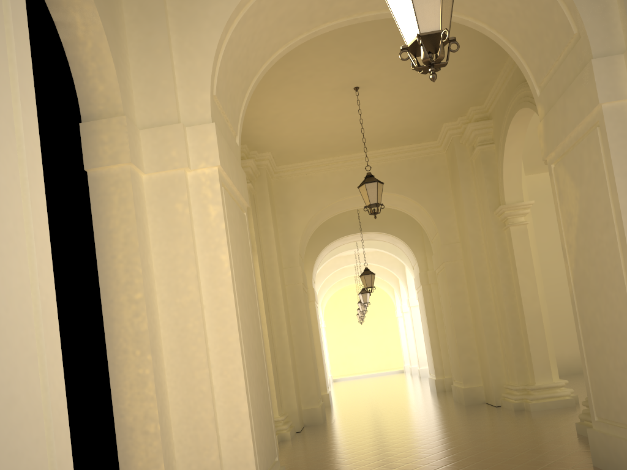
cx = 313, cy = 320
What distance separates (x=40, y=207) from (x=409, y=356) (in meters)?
29.4

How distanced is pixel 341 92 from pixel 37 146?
9228mm

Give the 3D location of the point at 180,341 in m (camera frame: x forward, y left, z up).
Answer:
(4.96, 1.23, -0.20)

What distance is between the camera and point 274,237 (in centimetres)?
1271

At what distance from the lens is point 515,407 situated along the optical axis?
36.4 ft

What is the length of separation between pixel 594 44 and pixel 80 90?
4.72 m

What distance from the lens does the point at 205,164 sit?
5116 millimetres

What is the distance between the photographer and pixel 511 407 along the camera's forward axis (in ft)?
36.9

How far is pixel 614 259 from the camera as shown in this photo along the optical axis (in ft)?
16.6

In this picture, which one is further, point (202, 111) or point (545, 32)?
point (545, 32)

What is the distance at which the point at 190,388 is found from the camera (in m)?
4.93

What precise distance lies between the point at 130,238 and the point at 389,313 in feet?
118

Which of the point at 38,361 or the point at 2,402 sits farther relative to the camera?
the point at 38,361

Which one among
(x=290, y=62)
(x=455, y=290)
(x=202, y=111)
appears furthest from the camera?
(x=455, y=290)

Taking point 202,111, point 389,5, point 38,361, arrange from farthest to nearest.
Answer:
point 202,111
point 389,5
point 38,361

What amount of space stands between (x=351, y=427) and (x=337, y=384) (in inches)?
762

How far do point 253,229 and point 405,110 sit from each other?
4129mm

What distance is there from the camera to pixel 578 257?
582cm

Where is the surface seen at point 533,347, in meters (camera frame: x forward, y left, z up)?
(11.02, -4.51, -0.55)

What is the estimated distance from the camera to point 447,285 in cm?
1335

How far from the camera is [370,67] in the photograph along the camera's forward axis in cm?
950

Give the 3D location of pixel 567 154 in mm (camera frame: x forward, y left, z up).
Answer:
(5730, -2719, 1775)

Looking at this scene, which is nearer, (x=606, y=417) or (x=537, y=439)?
(x=606, y=417)
